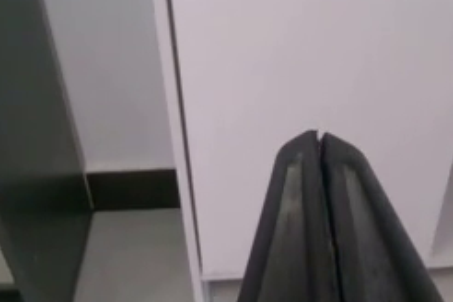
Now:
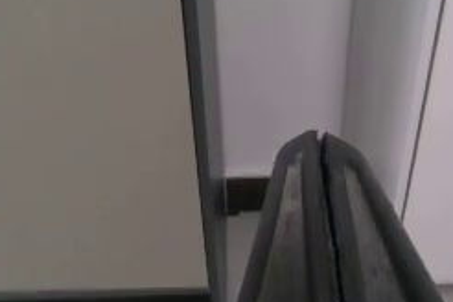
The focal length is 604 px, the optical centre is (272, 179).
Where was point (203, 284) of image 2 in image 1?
[8, 280]
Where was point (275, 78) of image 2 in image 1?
[115, 72]
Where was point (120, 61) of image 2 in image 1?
out of view
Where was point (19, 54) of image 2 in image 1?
out of view
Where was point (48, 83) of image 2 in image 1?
out of view
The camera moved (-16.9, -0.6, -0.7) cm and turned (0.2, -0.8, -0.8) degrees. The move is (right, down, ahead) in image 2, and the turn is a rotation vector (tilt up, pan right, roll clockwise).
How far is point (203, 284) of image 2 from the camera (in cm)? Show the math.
Match in image 1: (8, 280)
Lens distortion: small
Without the rotation = (8, 280) rotated by (-0.2, 0.8, 0.8) degrees = (16, 278)
Disparity in x = 16 - 203 = -187 px
Pixels from centre = 16 - 272 = -256 px
Depth = (focal length * move right - pixels from centre * move ahead) / disparity = (604 * (-16.9) - (-256) * (-0.7)) / (-187) = (-10207.6 - 179.2) / (-187) = -10386.8 / (-187) = 55.5 cm
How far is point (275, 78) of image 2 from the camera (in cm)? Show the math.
Match in image 1: (115, 72)
Lens distortion: small
Without the rotation = (115, 72) rotated by (-0.2, 0.8, 0.8) degrees = (126, 72)
Disparity in x = 126 - 275 = -149 px
Pixels from centre = 126 - 272 = -146 px
Depth = (focal length * move right - pixels from centre * move ahead) / disparity = (604 * (-16.9) - (-146) * (-0.7)) / (-149) = (-10207.6 - 102.2) / (-149) = -10309.8 / (-149) = 69.2 cm
